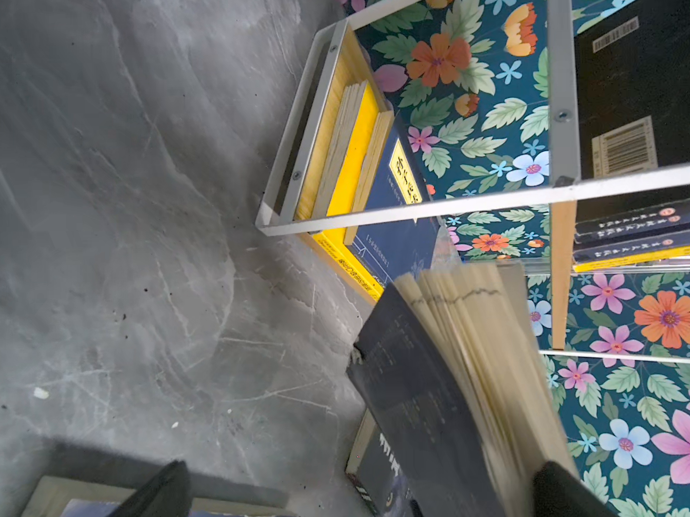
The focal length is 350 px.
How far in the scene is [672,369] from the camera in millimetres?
692

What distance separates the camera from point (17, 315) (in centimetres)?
15.1

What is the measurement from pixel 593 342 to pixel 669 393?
0.16 meters

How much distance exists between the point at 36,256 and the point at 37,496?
0.303 feet

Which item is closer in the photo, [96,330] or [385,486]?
[96,330]

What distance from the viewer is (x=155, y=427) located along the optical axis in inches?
7.68

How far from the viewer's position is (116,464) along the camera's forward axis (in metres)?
0.18

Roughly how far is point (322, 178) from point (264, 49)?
0.339 ft

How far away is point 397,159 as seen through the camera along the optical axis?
1.068 feet

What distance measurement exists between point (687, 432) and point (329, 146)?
886 millimetres

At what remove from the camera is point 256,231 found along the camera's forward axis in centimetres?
26.7

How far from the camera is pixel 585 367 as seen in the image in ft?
2.53

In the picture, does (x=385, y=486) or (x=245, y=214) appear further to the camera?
(x=385, y=486)

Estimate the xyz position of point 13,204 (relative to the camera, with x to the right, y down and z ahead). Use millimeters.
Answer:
(-133, -20, 154)

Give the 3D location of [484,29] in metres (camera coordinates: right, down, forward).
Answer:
(0.167, -0.253, 0.424)

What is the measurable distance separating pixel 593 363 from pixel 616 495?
0.25 m

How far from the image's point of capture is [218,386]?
0.23m

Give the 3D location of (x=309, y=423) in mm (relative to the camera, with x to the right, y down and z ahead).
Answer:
(-31, 136, 305)

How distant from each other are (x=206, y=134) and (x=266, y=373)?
0.16m

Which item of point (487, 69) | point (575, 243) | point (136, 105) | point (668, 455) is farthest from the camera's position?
point (668, 455)

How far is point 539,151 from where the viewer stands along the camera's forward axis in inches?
21.57

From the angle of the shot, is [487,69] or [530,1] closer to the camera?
[530,1]

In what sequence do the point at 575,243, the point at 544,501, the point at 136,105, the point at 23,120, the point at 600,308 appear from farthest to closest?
the point at 600,308 > the point at 575,243 > the point at 136,105 > the point at 23,120 > the point at 544,501
